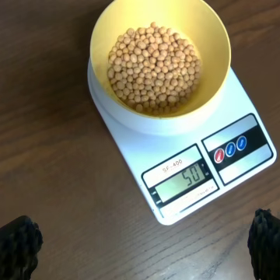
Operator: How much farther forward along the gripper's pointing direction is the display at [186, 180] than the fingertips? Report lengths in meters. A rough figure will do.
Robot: 0.15 meters
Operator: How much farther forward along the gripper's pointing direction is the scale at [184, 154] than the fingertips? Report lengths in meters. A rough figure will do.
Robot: 0.16 meters
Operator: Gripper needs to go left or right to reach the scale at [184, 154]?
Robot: Right
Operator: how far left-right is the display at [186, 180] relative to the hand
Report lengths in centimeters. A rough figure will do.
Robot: 4 centimeters to the right
